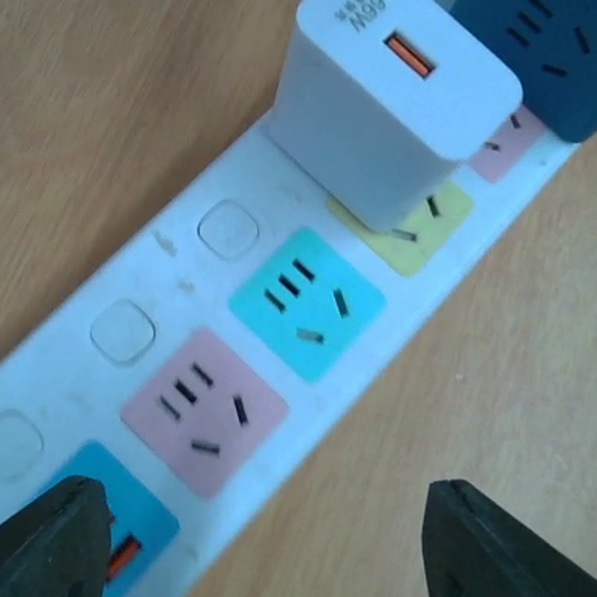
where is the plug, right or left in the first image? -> right
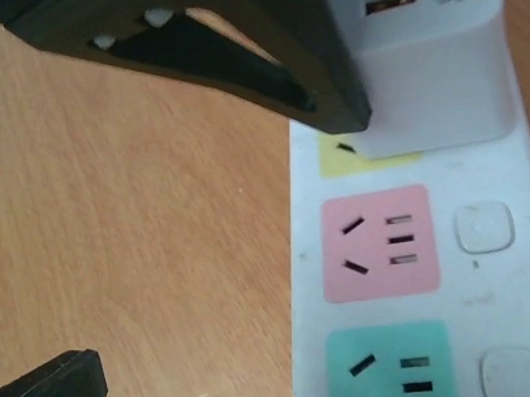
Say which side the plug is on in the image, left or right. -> right
